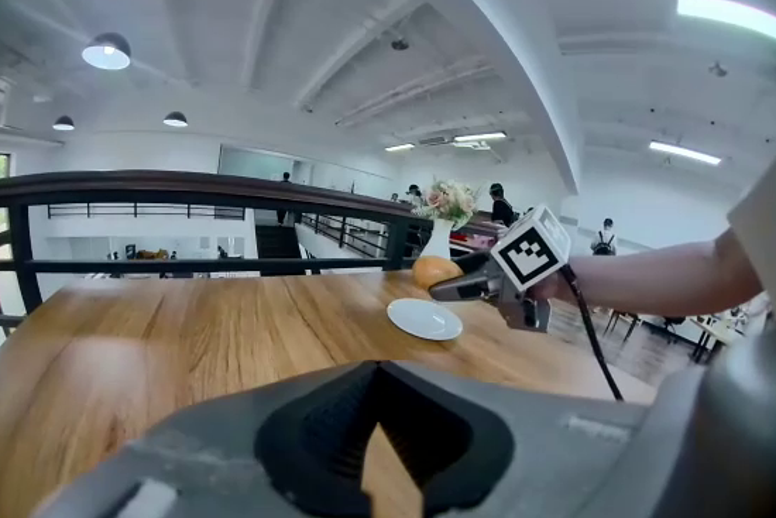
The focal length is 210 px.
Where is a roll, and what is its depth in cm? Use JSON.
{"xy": [436, 270], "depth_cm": 32.6}
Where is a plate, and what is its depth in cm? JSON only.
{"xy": [423, 318], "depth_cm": 40.9}
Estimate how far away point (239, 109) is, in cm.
429.0
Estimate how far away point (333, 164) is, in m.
5.968
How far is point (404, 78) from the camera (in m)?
3.336
